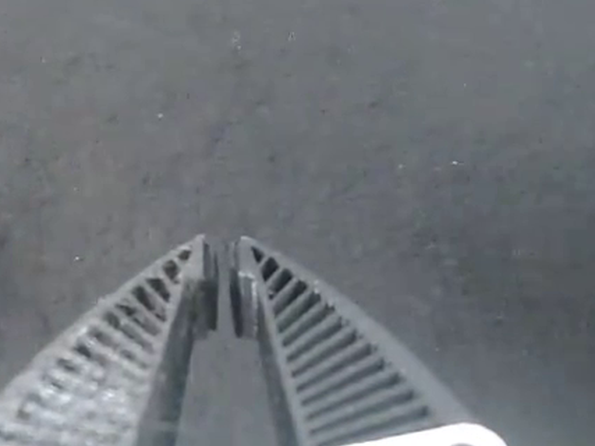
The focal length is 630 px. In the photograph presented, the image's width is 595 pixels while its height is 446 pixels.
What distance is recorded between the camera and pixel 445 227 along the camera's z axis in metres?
0.24

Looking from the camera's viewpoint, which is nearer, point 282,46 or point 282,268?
point 282,268

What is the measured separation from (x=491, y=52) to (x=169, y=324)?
21.3 cm

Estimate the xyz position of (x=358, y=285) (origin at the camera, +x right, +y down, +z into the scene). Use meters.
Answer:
(0.023, 0.023, 0.239)

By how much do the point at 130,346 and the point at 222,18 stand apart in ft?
0.74

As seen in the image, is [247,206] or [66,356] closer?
[66,356]

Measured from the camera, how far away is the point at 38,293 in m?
0.25

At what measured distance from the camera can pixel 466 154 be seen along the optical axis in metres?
0.25

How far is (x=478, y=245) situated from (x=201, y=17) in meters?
0.17

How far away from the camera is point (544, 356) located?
22.4 centimetres

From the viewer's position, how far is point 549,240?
0.779ft

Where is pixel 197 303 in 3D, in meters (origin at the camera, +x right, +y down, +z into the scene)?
(-0.019, 0.015, 0.122)

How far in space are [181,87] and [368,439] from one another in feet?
0.73

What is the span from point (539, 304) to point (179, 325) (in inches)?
6.28

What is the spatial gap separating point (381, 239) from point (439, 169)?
3.8 centimetres

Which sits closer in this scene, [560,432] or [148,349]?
[148,349]

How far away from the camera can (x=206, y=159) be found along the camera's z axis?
0.27m

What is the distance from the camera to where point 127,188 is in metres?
0.26

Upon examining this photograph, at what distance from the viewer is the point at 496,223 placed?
0.24 meters

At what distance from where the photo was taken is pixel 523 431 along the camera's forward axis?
0.22 metres

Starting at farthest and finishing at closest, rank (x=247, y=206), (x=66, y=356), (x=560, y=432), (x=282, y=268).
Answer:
(x=247, y=206) → (x=560, y=432) → (x=282, y=268) → (x=66, y=356)

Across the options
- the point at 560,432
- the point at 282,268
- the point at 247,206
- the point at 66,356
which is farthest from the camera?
the point at 247,206

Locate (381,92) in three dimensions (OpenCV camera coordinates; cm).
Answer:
(3.6, -5.6, 26.8)
